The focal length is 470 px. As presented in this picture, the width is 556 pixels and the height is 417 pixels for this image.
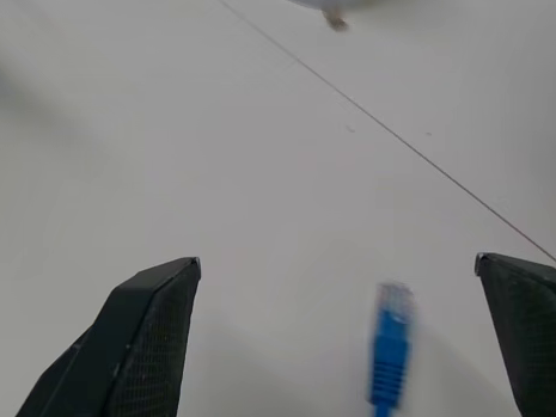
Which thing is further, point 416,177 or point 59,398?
point 416,177

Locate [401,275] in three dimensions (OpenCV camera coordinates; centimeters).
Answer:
(5.0, 2.7, 19.0)

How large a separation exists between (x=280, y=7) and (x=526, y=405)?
290 millimetres

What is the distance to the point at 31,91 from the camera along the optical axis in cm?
22.6

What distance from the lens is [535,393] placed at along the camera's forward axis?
0.076m

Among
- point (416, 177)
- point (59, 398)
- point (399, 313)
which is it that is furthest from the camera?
point (416, 177)

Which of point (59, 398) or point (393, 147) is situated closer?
point (59, 398)

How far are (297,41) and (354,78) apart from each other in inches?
1.75

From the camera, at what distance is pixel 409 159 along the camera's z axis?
0.242 m

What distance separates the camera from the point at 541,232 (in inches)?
8.86

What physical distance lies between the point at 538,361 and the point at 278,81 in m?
0.217

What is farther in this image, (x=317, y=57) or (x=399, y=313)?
(x=317, y=57)

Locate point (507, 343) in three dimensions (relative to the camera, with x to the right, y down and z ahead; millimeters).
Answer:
(44, 26, 87)

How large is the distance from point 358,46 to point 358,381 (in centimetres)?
21.6

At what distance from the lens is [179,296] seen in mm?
88

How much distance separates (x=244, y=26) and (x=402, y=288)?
192 millimetres

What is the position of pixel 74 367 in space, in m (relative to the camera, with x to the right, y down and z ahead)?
(-0.027, 0.021, 0.062)

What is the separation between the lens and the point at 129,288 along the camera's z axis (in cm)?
7.8

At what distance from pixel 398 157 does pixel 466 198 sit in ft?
0.131

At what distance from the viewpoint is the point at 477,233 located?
0.713 ft

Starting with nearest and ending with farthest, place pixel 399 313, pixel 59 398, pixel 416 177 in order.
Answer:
pixel 59 398 < pixel 399 313 < pixel 416 177

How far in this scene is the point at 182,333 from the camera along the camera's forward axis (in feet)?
0.291

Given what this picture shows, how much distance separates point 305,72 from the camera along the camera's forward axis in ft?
0.899
